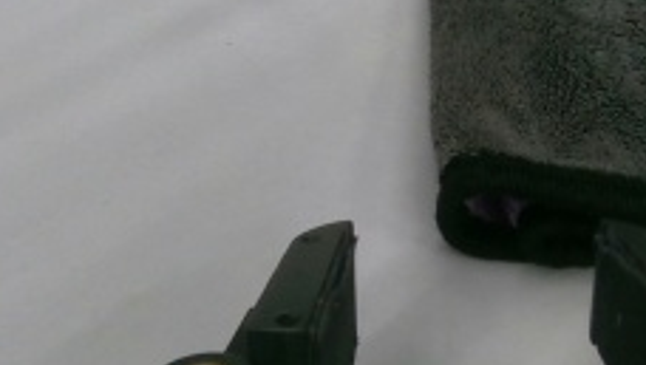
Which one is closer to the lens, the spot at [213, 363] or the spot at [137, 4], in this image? It's the spot at [213, 363].
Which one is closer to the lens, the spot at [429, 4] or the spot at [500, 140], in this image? It's the spot at [500, 140].
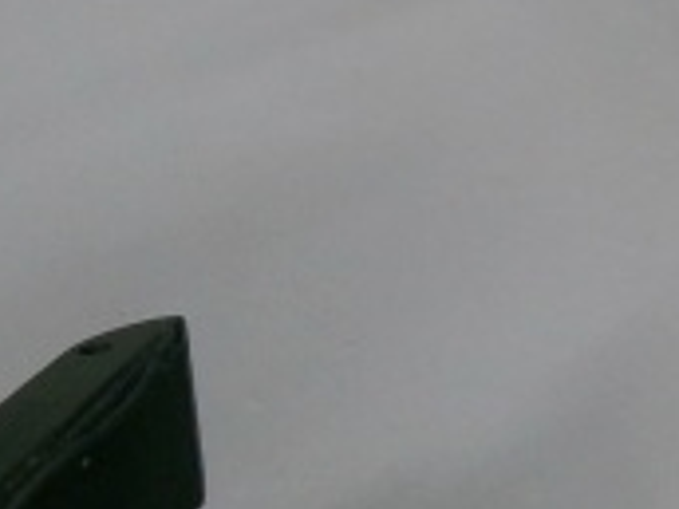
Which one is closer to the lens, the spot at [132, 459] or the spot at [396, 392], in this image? It's the spot at [132, 459].
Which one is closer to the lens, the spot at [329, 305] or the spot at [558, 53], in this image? It's the spot at [329, 305].
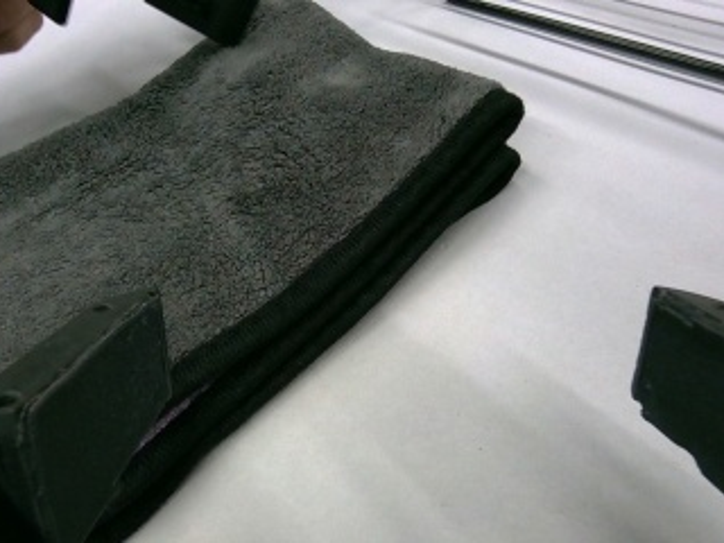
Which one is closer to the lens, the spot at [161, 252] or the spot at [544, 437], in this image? It's the spot at [544, 437].
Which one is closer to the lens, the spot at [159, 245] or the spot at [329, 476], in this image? It's the spot at [329, 476].
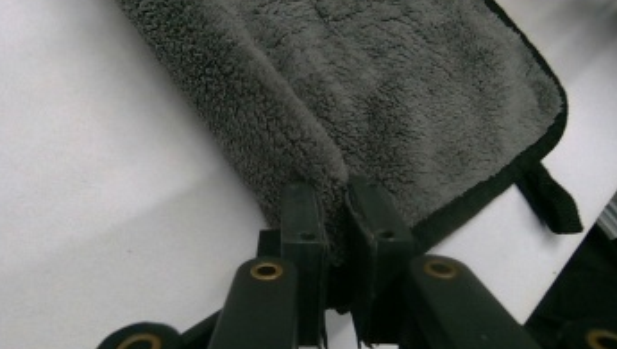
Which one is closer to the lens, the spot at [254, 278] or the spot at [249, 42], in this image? It's the spot at [254, 278].
